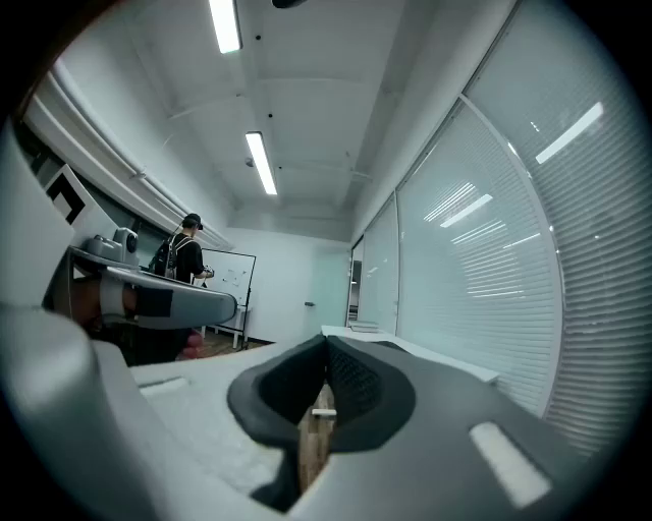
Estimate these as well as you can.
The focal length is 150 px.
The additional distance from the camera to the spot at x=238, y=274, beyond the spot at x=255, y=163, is 0.62m.
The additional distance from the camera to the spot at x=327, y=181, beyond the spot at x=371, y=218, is 0.74m.
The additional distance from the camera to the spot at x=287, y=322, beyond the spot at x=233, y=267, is 0.45m.
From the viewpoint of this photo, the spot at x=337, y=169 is 2.39m away.
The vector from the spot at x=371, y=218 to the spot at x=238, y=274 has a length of 2.46m.
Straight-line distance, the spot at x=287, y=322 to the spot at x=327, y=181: 3.06m.
